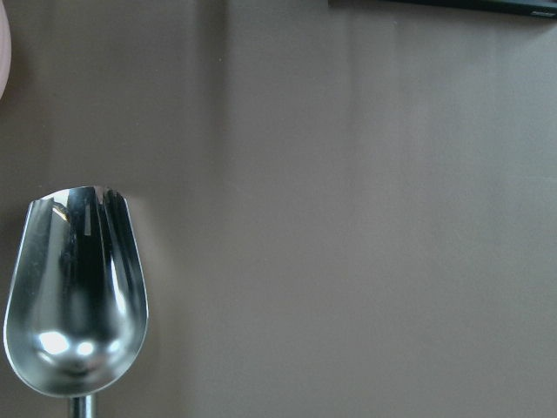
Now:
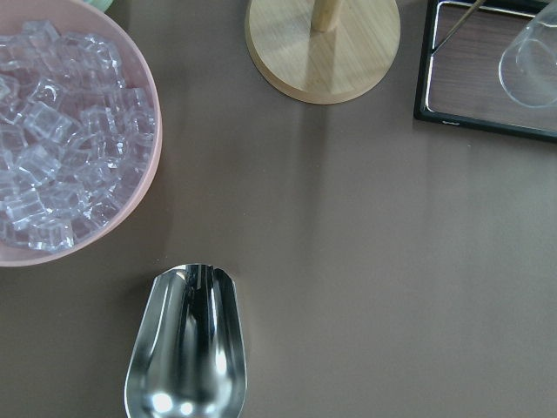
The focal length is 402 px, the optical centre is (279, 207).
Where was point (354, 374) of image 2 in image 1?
[283, 293]
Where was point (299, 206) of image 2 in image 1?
[203, 109]
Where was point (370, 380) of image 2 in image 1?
[301, 298]
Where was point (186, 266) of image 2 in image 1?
[71, 190]
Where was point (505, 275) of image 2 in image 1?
[443, 168]
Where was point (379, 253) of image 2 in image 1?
[300, 156]
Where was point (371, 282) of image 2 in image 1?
[293, 189]
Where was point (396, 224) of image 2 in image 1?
[317, 120]
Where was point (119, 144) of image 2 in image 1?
out of view
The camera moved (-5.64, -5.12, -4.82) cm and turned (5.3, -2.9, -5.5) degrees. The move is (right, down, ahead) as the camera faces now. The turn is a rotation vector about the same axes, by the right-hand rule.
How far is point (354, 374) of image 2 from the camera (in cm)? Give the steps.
Match in image 1: (283, 293)
Lens distortion: small
With the camera's turn undone = (283, 293) rotated by (-5.3, 2.9, 5.5) degrees = (293, 334)
Shift in x = 293 − 354 = -61 px
Pixels from centre = 293 − 279 = 14 px
Depth = (focal length × move right − pixels from centre × move ahead) ÷ shift = (402 × (-5.64) − 14 × (-4.82)) ÷ (-61) = (-2267.28 − (-67.48)) ÷ (-61) = -2199.8 ÷ (-61) = 36.1 cm
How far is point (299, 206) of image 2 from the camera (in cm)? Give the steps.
Match in image 1: (203, 109)
Lens distortion: small
With the camera's turn undone = (203, 109) rotated by (-5.3, 2.9, 5.5) degrees = (233, 143)
Shift in x = 233 − 299 = -66 px
Pixels from centre = 233 − 279 = -46 px
Depth = (focal length × move right − pixels from centre × move ahead) ÷ shift = (402 × (-5.64) − (-46) × (-4.82)) ÷ (-66) = (-2267.28 − 221.72) ÷ (-66) = -2489 ÷ (-66) = 37.7 cm
